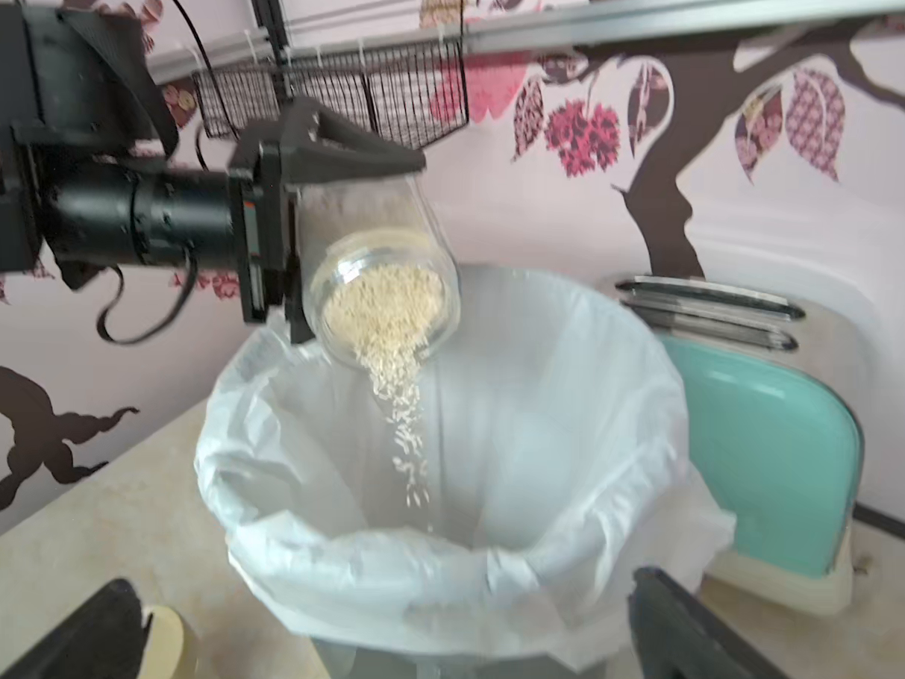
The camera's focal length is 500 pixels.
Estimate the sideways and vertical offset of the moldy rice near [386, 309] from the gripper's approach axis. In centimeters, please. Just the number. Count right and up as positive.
(-0.2, -2.1)
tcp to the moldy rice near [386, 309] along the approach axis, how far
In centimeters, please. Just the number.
16.5
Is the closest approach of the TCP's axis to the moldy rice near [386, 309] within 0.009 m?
no
